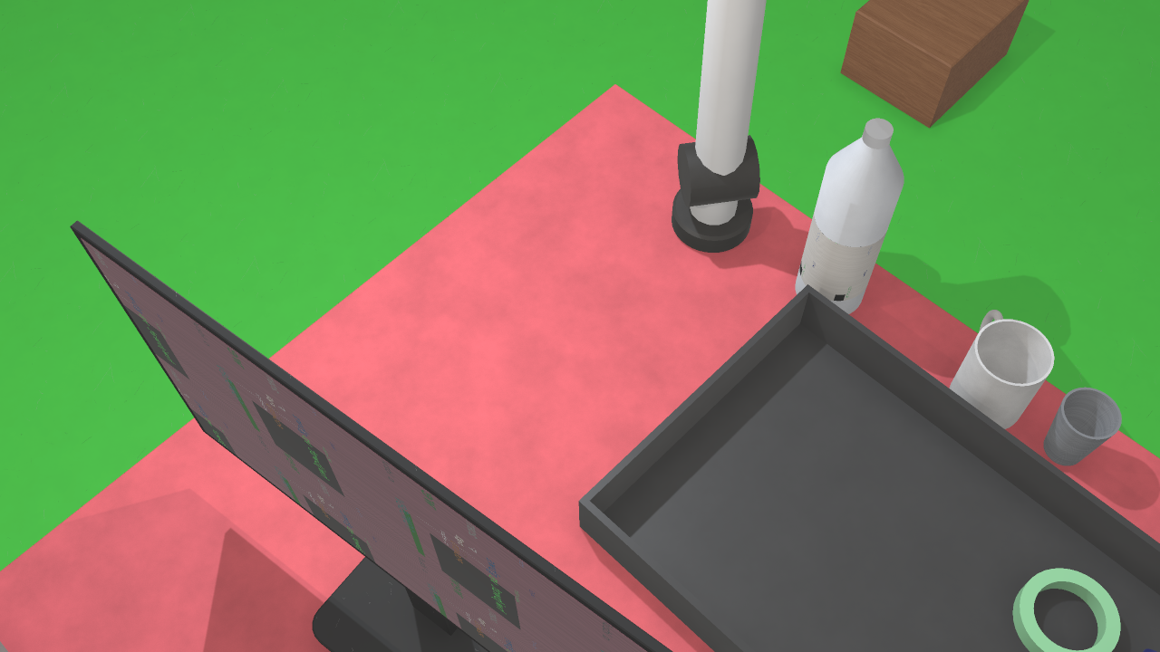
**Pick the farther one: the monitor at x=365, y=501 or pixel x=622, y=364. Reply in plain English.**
It's pixel x=622, y=364.

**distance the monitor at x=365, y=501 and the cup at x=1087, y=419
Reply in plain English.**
The distance is about 2.8 ft.

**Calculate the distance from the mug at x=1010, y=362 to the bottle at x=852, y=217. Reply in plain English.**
About 1.0 ft.

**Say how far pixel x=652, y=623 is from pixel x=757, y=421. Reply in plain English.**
About 0.9 ft apart.

